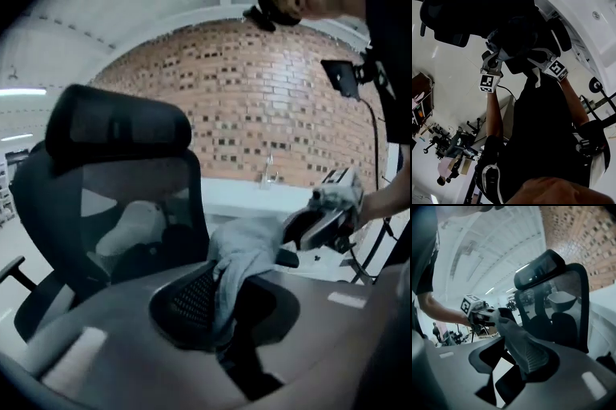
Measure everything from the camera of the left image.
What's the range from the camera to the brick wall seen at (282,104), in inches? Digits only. 24.7
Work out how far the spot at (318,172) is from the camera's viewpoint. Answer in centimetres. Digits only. 71.6
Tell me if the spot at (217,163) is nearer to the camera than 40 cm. No
